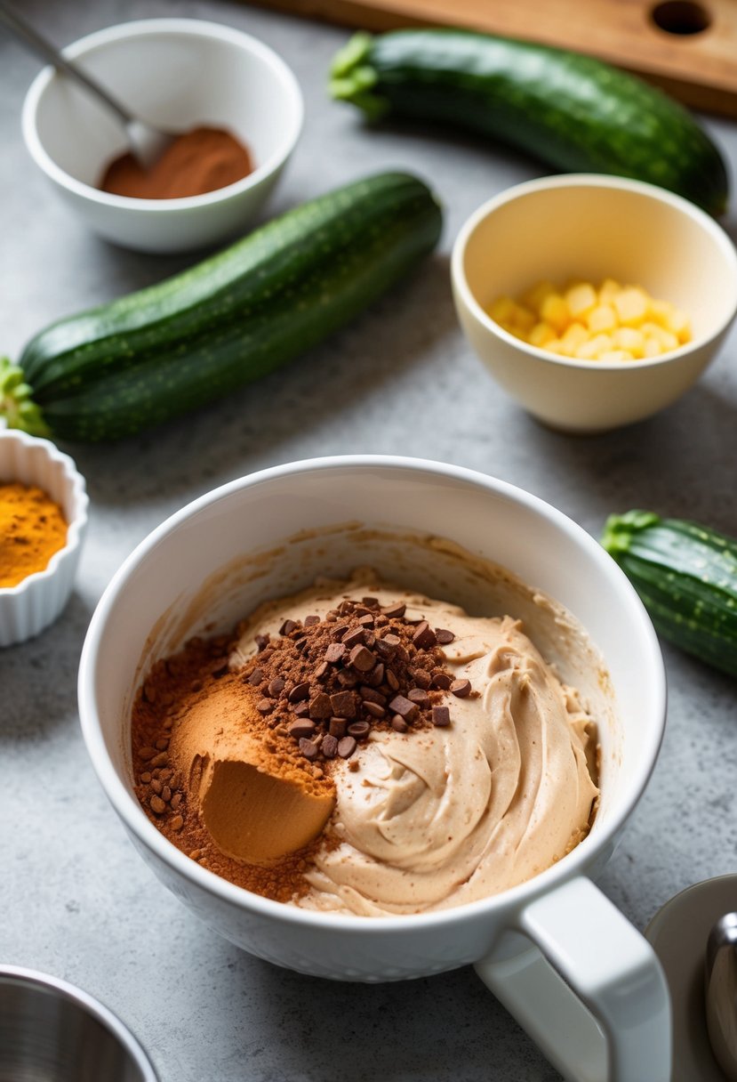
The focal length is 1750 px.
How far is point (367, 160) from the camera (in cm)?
78.1
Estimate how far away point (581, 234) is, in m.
0.688
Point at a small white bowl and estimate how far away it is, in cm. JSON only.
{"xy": [171, 100], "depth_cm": 77.3}
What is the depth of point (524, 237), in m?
0.681
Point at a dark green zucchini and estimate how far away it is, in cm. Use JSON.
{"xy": [534, 104], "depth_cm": 74.7}
